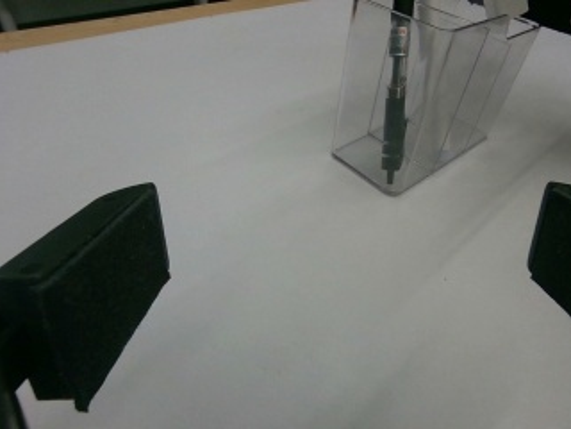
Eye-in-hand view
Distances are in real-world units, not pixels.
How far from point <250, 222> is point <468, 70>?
about 5.7 inches
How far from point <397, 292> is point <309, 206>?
about 2.9 inches
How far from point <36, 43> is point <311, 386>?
about 17.3 inches
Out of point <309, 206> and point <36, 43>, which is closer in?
point <309, 206>
